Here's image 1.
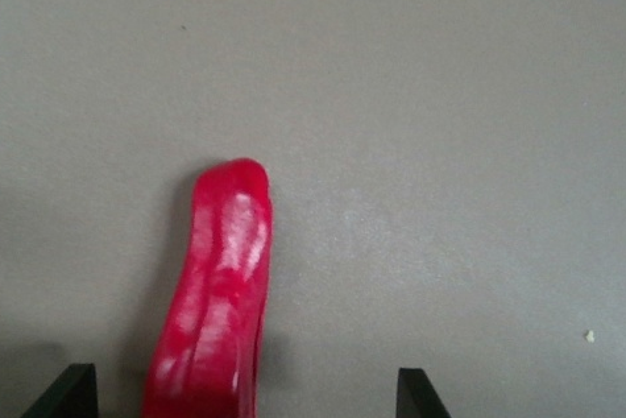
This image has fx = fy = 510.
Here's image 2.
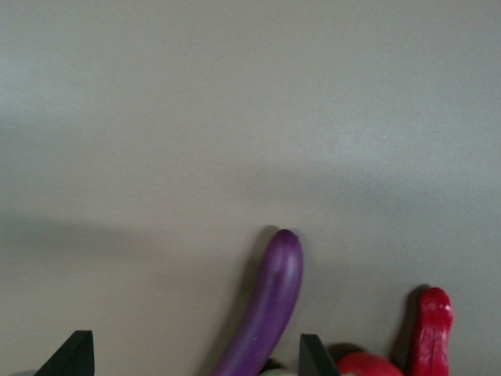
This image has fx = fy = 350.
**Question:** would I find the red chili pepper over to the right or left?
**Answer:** right

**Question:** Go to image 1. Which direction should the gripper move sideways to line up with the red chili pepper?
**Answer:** left

